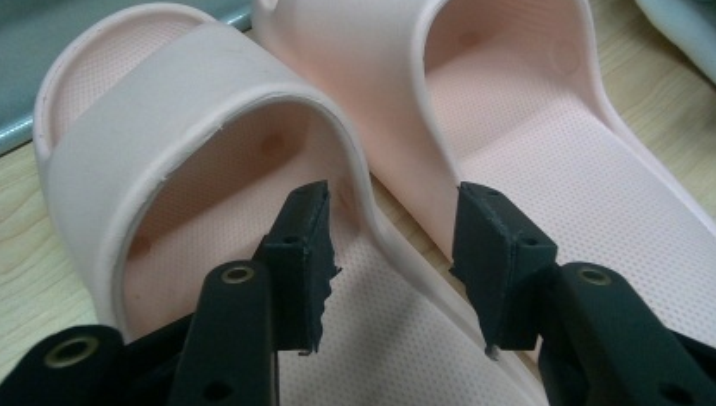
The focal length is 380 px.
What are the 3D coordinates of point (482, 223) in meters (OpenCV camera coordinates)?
(0.029, 0.005, 0.087)

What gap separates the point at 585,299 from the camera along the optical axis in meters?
0.063

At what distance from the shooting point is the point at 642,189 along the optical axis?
0.153 meters

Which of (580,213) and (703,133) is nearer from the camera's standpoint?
(580,213)

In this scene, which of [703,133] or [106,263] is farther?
[703,133]

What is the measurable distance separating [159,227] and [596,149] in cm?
19.0

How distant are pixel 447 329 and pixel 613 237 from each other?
7.5 cm

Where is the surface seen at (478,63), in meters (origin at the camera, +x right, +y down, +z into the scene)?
(0.059, -0.068, 0.181)

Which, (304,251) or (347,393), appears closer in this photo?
(304,251)

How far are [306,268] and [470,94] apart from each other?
0.456ft

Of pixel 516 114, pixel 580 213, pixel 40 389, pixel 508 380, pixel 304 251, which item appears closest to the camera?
pixel 40 389

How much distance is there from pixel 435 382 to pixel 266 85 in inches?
4.44

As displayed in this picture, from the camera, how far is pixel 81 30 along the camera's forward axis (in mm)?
209

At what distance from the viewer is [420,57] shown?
111 mm

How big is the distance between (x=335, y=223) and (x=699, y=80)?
8.47 inches

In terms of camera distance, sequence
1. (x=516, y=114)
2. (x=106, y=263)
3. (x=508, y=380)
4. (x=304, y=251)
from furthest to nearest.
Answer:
(x=516, y=114), (x=508, y=380), (x=106, y=263), (x=304, y=251)

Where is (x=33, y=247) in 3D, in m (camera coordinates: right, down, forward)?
(-0.138, 0.019, 0.158)

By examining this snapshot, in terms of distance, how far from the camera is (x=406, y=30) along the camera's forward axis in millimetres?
110

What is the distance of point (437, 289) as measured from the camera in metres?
0.145

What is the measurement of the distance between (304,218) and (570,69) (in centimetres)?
14.3

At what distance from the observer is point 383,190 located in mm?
172

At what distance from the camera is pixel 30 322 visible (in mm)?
146

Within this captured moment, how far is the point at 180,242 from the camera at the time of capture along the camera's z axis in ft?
0.512
